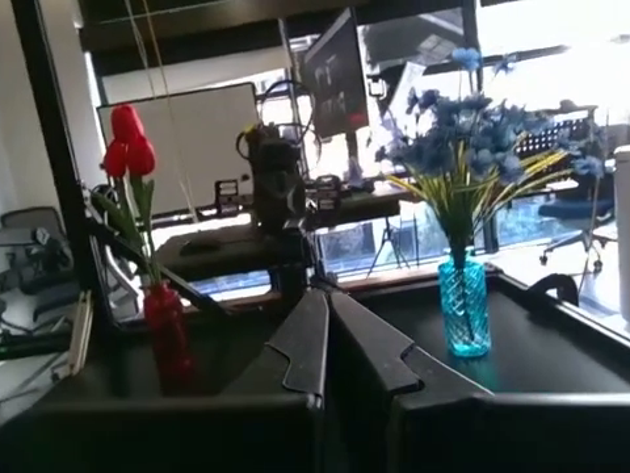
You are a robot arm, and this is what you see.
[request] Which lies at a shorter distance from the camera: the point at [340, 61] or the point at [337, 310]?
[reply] point at [337, 310]
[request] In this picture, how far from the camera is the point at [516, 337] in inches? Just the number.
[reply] 22.7
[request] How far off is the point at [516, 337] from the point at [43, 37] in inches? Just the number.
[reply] 33.4
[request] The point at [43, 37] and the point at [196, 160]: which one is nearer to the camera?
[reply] point at [43, 37]
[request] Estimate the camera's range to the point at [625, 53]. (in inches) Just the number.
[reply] 131.9
